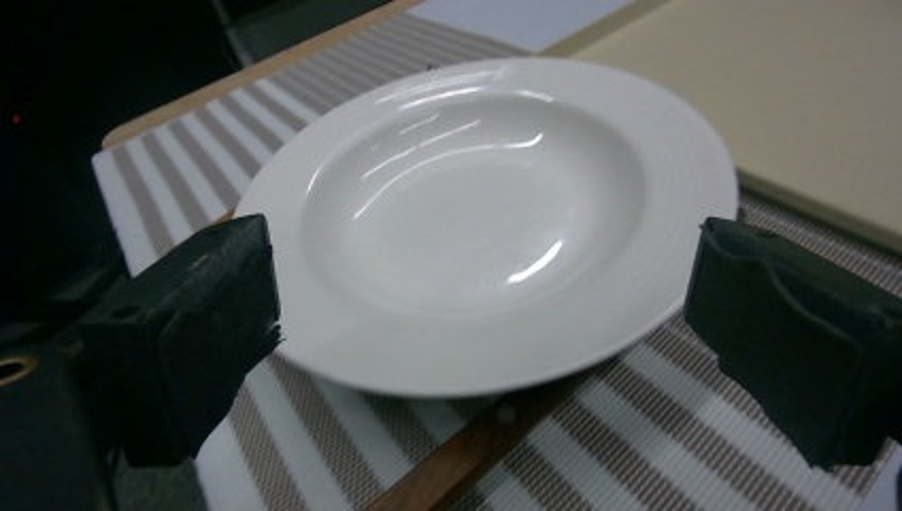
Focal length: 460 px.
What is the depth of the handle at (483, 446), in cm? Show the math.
True span: about 1.5 cm
Opposite edges: (465, 425), (497, 462)
Span in the image = sqrt((497 - 465)^2 + (462 - 425)^2) = 49 px
Distance = focal length * true span / span in the image = 460 * 1.5 / 49 = 14.1 cm
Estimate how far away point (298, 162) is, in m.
0.235
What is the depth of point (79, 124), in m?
1.341
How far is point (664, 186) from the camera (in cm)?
18.1
